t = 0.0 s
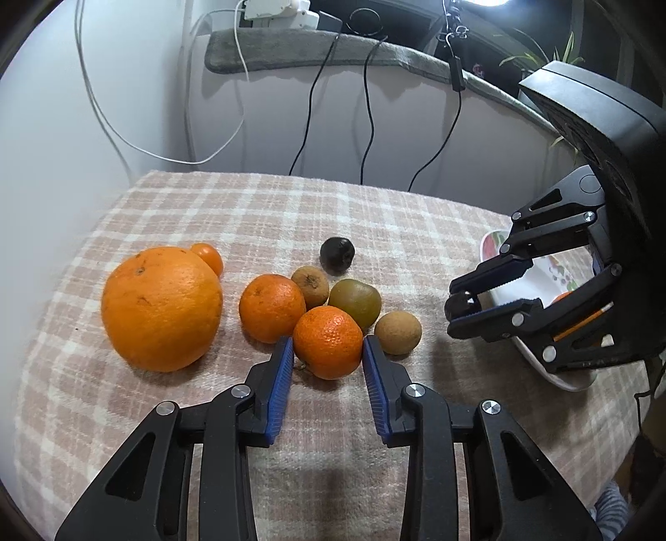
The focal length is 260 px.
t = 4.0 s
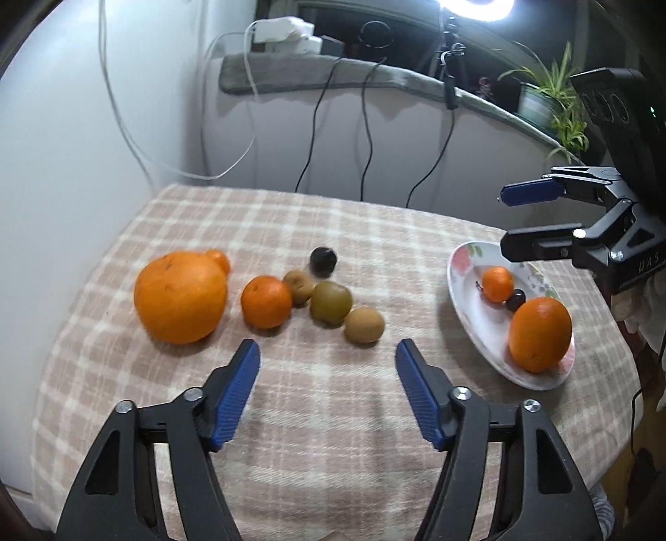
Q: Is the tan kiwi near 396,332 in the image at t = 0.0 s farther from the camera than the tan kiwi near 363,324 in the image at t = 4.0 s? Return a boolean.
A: False
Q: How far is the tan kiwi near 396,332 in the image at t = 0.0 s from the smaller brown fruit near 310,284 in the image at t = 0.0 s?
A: 5.9 centimeters.
